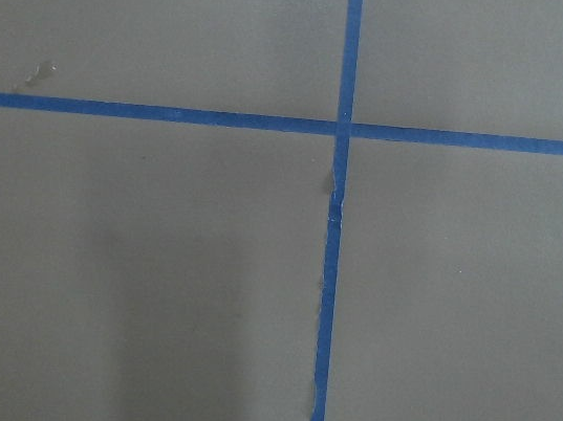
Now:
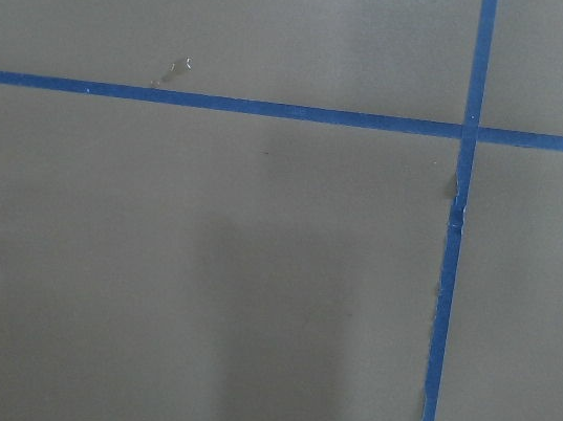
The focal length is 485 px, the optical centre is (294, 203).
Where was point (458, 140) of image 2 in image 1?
[333, 137]
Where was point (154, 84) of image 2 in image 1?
[17, 89]
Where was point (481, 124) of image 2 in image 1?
[353, 120]
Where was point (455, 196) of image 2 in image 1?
[333, 191]
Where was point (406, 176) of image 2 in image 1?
[285, 174]
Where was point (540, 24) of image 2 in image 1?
[403, 22]
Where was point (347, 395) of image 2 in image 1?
[240, 394]
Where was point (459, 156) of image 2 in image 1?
[335, 152]
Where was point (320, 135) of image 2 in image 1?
[198, 137]
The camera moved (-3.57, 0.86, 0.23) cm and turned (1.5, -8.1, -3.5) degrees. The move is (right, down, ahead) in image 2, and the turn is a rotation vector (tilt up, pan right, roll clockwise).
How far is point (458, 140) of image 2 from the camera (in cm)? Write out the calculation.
Same point in image 1: (333, 137)
Lens distortion: small
Without the rotation = (333, 137) rotated by (-1.5, 8.1, 3.5) degrees = (407, 153)
Shift in x = 407 - 458 = -51 px
Pixels from centre = 407 - 294 = 113 px
Depth = (focal length * move right - pixels from centre * move ahead) / shift = (485 * (-3.57) - 113 * 0.23) / (-51) = (-1731.45 - 25.99) / (-51) = -1757.44 / (-51) = 34.5 cm
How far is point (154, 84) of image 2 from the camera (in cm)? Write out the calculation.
Same point in image 1: (17, 89)
Lens distortion: small
Without the rotation = (17, 89) rotated by (-1.5, 8.1, 3.5) degrees = (109, 96)
Shift in x = 109 - 154 = -45 px
Pixels from centre = 109 - 294 = -185 px
Depth = (focal length * move right - pixels from centre * move ahead) / shift = (485 * (-3.57) - (-185) * 0.23) / (-45) = (-1731.45 - (-42.55)) / (-45) = -1688.9 / (-45) = 37.5 cm
